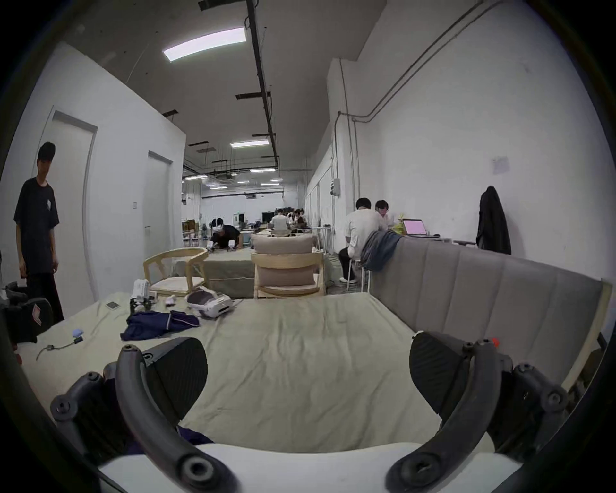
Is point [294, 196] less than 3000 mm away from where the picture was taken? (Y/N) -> N
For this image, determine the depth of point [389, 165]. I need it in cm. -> 288 cm
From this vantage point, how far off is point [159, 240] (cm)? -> 260 cm
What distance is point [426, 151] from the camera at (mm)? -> 1881 mm
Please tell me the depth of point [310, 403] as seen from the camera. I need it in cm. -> 36 cm
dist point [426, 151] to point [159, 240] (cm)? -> 446 cm
